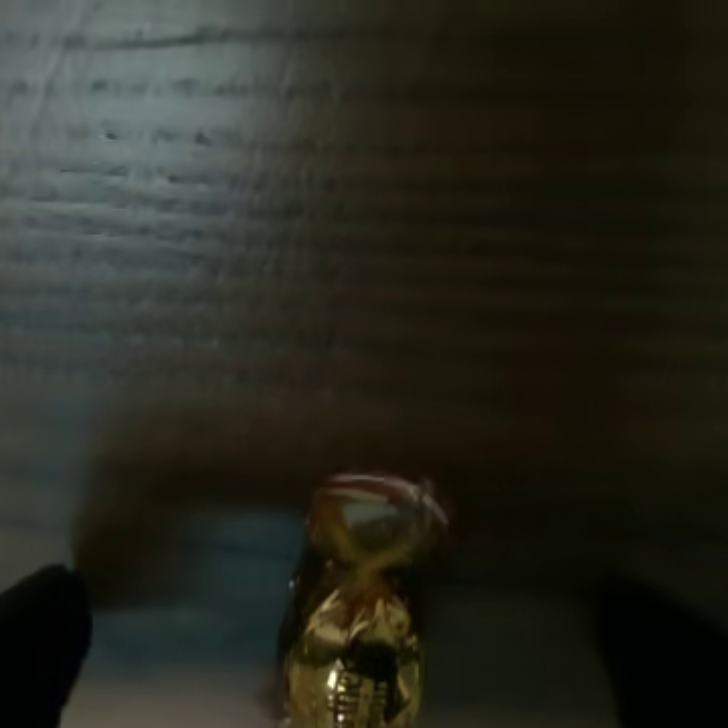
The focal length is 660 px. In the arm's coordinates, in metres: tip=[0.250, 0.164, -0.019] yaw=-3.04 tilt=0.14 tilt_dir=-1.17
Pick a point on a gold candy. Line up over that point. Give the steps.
Gold candy: pixel (356, 619)
Spot straight below the gripper: (350, 573)
Offset right in the picture ≈ 0.001 m
Offset up in the picture ≈ 0.003 m
Picture right, in the arm's axes = (cos(yaw), sin(yaw)) = (cos(-3.04), sin(-3.04)) = (-0.995, -0.101)
Picture up, in the arm's axes = (-sin(yaw), cos(yaw)) = (0.101, -0.995)
Move = offset right × picture right + offset up × picture up = 0.001 × (-0.995, -0.101) + 0.003 × (0.101, -0.995) = (-0.001, -0.003) m
Goal = tip + move = (0.250, 0.164) + (-0.001, -0.003) = (0.249, 0.161) m
Distance to move = √((-0.001)² + (-0.003)²) = 0.003 m
Lined up to begin with (within 0.02 m)? 0.003 < 0.02, so yes
